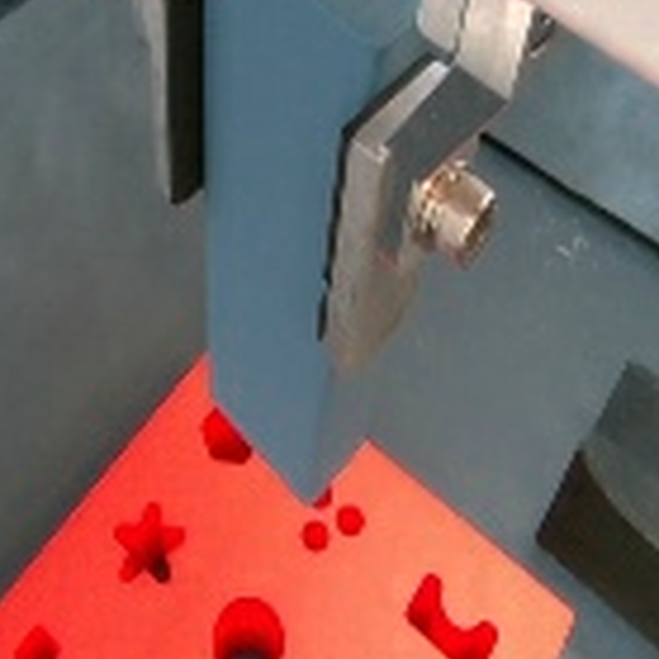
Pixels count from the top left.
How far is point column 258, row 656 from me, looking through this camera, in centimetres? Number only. 39.6
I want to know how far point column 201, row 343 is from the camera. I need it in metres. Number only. 0.492
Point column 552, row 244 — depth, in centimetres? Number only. 59.5
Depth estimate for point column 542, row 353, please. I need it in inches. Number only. 21.3
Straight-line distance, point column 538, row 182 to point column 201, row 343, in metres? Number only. 0.302
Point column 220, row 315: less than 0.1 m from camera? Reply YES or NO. NO.
